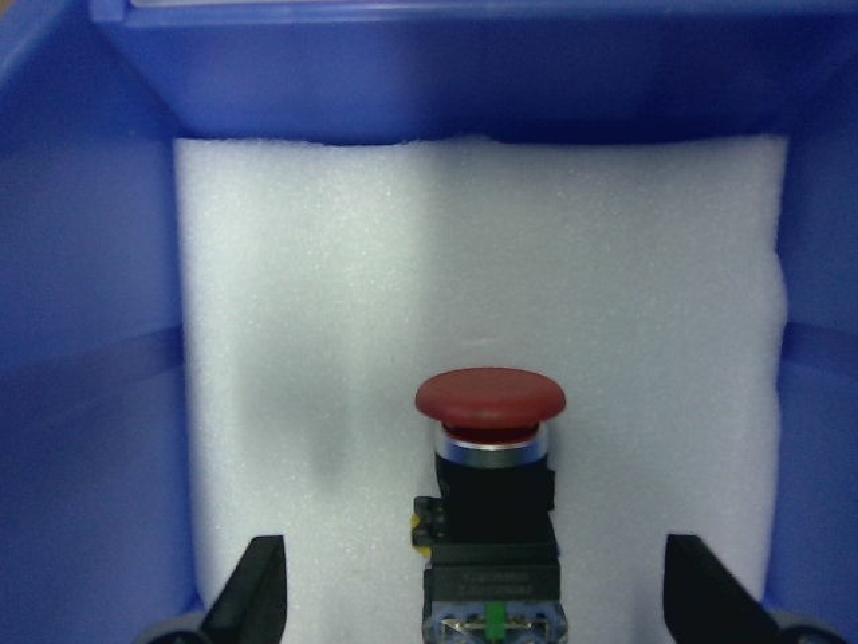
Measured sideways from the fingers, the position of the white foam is 4 centimetres to the left.
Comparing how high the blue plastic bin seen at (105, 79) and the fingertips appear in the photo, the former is higher.
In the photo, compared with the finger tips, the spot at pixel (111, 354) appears higher.
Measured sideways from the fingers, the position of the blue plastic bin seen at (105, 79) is 9 centimetres to the left.
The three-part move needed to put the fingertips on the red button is 0 centimetres to the right, 4 centimetres up and 1 centimetre back.
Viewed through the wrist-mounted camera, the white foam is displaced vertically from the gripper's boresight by 7 centimetres up.
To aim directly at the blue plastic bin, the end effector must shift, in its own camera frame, up.
